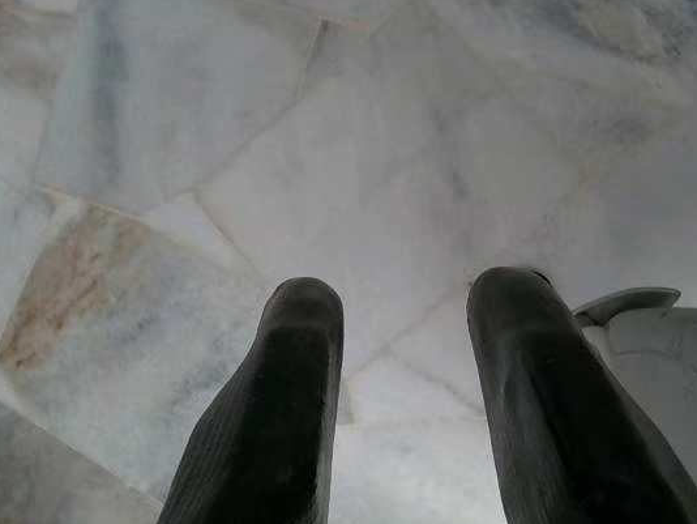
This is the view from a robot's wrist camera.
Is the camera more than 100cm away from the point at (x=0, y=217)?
No
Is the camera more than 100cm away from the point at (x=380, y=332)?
No
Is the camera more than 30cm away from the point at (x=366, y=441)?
Yes
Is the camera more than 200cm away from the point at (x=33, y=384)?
No
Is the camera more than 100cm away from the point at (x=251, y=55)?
No
